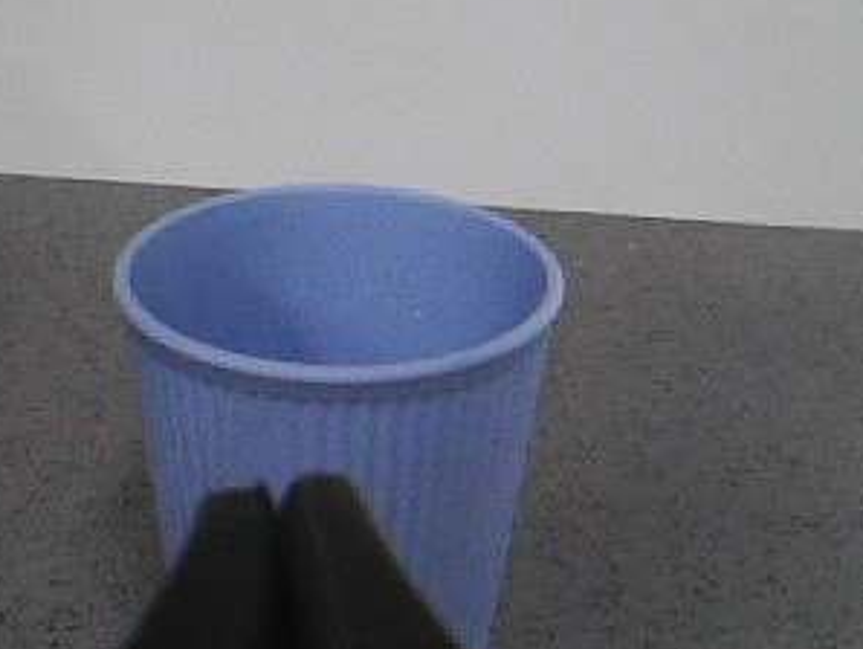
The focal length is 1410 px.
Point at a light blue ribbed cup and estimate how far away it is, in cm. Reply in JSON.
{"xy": [354, 331], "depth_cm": 29.9}
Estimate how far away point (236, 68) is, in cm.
57.1
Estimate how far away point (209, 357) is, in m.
0.230
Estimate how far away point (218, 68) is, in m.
0.572
